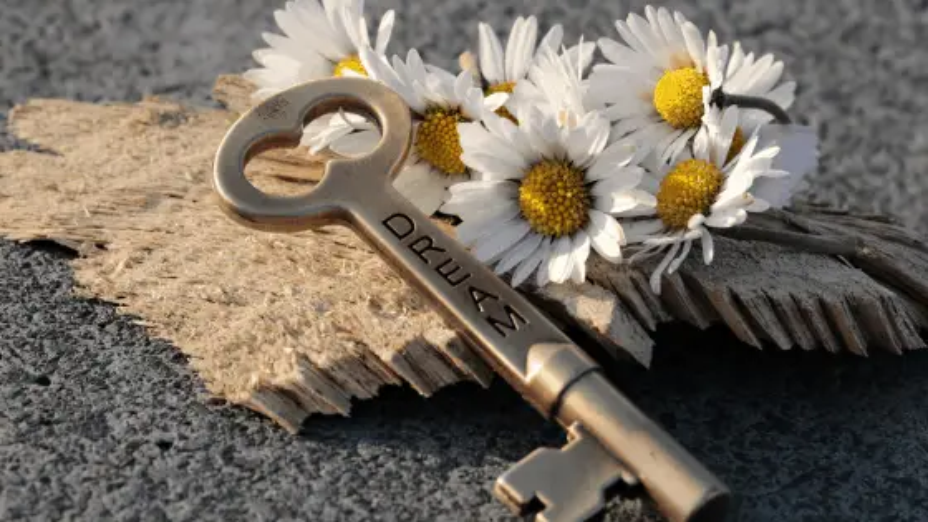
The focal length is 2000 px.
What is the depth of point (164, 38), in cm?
31.1
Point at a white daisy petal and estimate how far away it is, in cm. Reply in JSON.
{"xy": [491, 55], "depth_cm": 23.7}
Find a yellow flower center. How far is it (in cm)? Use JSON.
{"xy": [555, 198], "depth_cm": 22.2}
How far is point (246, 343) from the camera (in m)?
0.221
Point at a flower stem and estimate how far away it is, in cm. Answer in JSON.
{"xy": [751, 105], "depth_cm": 23.4}
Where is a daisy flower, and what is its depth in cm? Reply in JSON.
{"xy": [544, 194], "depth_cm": 22.2}
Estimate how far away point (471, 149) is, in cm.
22.1
